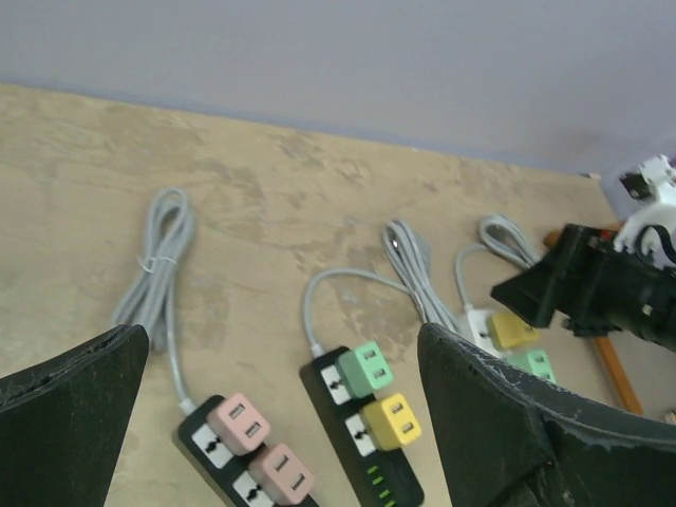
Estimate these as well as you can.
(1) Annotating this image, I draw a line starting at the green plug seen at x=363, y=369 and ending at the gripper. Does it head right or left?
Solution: left
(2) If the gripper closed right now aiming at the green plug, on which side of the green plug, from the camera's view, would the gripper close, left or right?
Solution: left
